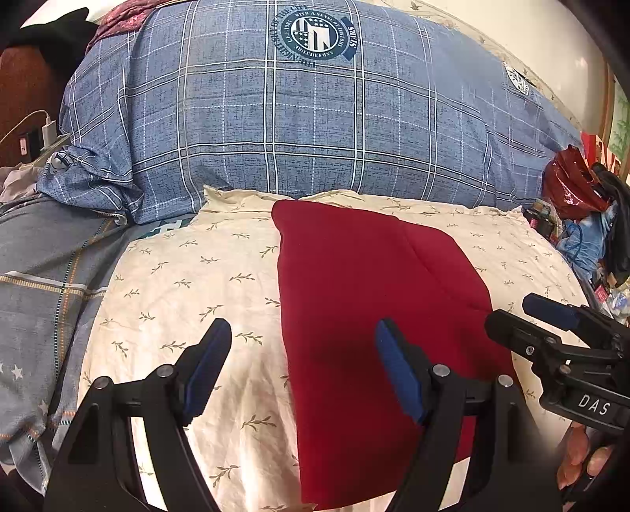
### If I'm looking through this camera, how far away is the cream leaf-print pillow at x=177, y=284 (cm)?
23.9

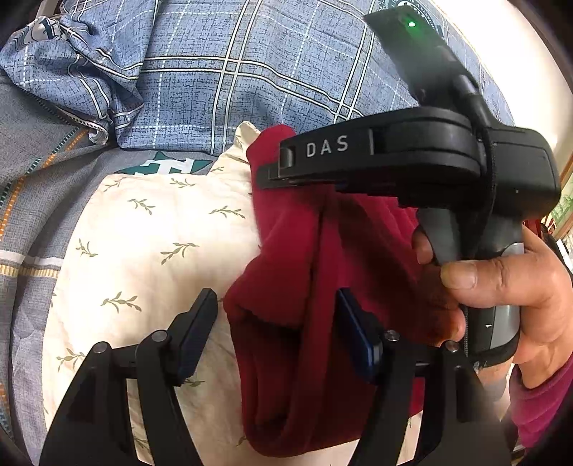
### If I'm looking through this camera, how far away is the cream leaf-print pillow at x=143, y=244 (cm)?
12.3

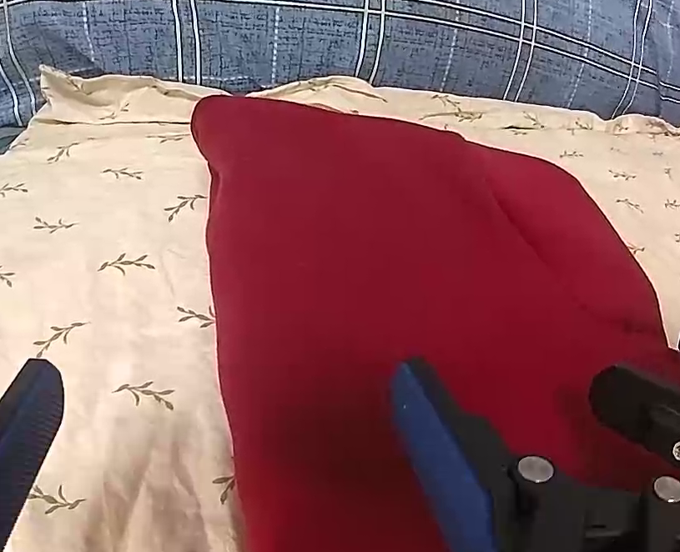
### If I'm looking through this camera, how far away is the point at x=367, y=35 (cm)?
37.7

